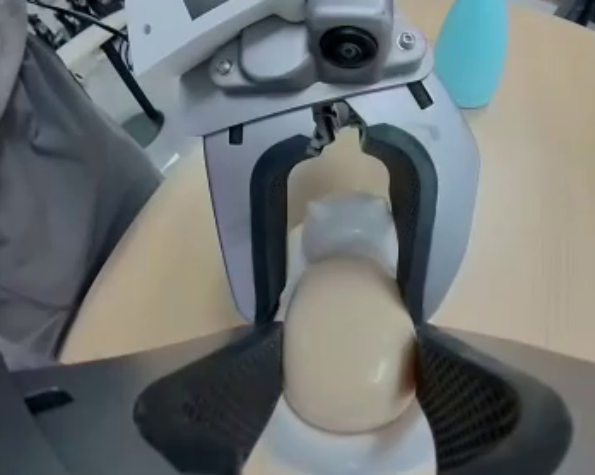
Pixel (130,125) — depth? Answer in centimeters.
Pixel (130,125) sits 173.8 cm from the camera.
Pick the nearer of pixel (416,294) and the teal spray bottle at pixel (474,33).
Between pixel (416,294) and the teal spray bottle at pixel (474,33), the one more in the foreground is pixel (416,294).
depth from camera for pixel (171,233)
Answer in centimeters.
The distance from the camera to pixel (171,233) is 26.4 cm.
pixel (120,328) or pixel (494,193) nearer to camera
Between pixel (120,328) and pixel (494,193), the one that comes first in depth is pixel (494,193).
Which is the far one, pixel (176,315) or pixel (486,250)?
Of pixel (176,315) and pixel (486,250), the one with the larger depth is pixel (176,315).
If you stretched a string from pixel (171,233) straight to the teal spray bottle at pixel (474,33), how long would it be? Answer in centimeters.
A straight line from pixel (171,233) to the teal spray bottle at pixel (474,33) would be 35.4 cm long.
